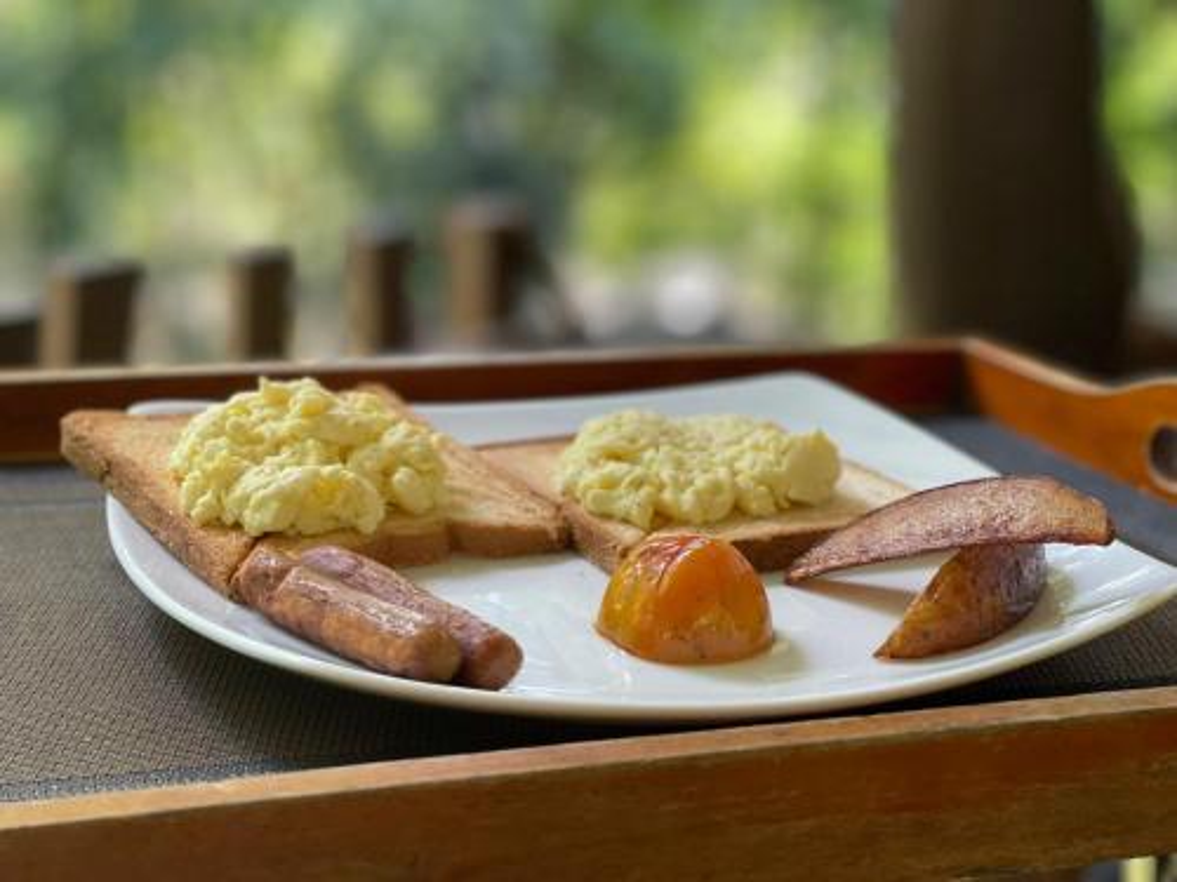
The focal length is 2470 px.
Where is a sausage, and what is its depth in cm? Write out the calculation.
Location: (349, 619)
Endpoints: (238, 572), (457, 666)
Span in pixels = √((457 - 238)² + (666 - 572)²) = 238 px
Real span ≈ 5.5 cm
Depth = focal length × real span / span in pixels = 2470 × 5.5 / 238 = 57.1 cm
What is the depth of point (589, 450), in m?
0.690
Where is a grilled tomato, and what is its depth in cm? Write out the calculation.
Location: (686, 603)
Endpoints: (606, 593), (768, 610)
Span in pixels = √((768 - 606)² + (610 - 593)²) = 163 px
Real span ≈ 3.9 cm
Depth = focal length × real span / span in pixels = 2470 × 3.9 / 163 = 59.1 cm
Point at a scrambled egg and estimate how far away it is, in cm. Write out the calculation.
Location: (693, 469)
Endpoints: (561, 466), (839, 469)
Span in pixels = √((839 - 561)² + (469 - 466)²) = 278 px
Real span ≈ 7.7 cm
Depth = focal length × real span / span in pixels = 2470 × 7.7 / 278 = 68.4 cm
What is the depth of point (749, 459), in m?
0.685
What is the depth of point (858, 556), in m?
0.626
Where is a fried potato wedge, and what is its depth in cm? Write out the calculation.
Location: (961, 523)
Endpoints: (787, 570), (1102, 504)
Span in pixels = √((1102 - 787)² + (570 - 504)²) = 322 px
Real span ≈ 8.0 cm
Depth = focal length × real span / span in pixels = 2470 × 8.0 / 322 = 61.4 cm
